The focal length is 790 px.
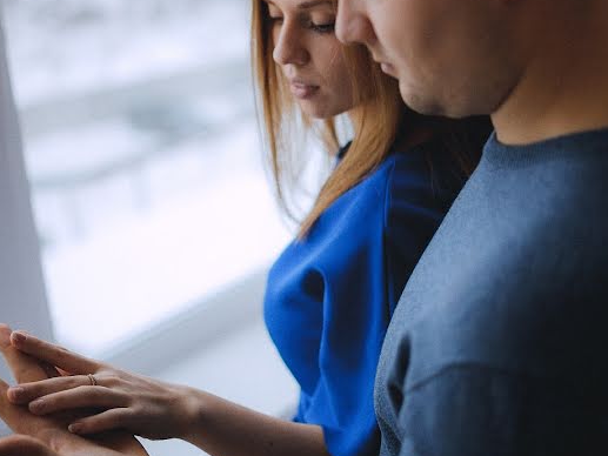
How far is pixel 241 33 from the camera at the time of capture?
1.70 meters

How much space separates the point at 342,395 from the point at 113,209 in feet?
2.79

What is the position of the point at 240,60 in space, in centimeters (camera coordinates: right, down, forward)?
(-14, -37, 173)

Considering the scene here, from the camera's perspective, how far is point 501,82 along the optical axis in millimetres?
635

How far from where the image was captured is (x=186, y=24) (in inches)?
63.1

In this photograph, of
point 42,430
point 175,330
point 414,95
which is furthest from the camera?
point 175,330

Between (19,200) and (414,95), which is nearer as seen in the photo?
(414,95)

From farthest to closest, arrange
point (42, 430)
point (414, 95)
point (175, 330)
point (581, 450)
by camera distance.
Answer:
point (175, 330)
point (42, 430)
point (414, 95)
point (581, 450)

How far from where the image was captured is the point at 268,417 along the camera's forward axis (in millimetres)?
981

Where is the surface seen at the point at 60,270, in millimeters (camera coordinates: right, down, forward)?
(-453, 79, 1514)

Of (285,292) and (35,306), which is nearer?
(285,292)

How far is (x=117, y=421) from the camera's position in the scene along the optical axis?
87 centimetres

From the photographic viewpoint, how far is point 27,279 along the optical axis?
1.28 m

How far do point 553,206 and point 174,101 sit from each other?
1197 mm

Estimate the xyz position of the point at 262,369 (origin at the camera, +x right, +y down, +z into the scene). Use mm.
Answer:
(-78, 271, 1528)

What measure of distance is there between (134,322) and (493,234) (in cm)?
105

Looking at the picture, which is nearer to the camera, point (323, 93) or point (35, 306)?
point (323, 93)

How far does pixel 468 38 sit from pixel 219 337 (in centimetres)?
113

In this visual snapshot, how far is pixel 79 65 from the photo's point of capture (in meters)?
1.45

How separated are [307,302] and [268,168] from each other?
0.37 meters

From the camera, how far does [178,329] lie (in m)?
1.55

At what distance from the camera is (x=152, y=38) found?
1.56m

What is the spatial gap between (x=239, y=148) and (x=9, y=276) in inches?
26.7
